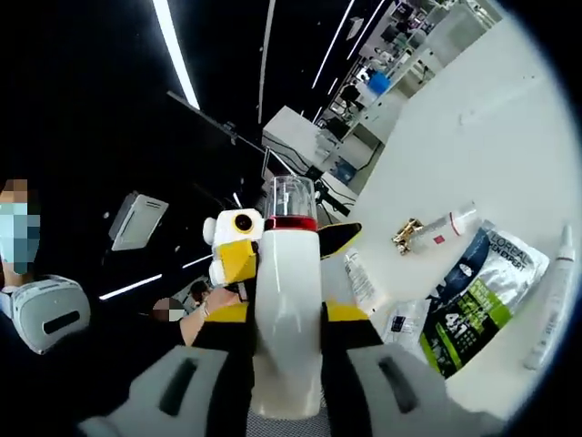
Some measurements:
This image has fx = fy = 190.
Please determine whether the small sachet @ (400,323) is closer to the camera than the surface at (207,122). Yes
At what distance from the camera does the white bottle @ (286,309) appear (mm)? It's about 88 mm away.
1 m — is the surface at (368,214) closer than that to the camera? Yes
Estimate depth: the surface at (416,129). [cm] 49 cm, roughly.
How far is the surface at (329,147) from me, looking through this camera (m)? The camera is 3.89 m from the surface at (329,147).
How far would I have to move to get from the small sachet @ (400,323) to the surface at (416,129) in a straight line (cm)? The distance is about 60 cm.
